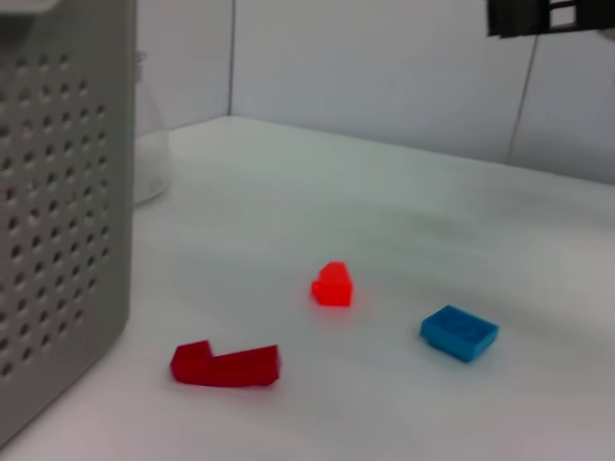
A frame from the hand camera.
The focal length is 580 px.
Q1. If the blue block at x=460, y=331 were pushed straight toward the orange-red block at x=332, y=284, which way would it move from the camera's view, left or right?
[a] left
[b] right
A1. [a] left

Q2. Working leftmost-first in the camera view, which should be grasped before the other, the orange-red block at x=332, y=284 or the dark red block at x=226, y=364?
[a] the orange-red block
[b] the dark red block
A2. [b] the dark red block

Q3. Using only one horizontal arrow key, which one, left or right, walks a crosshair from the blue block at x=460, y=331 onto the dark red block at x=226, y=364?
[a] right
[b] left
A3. [b] left

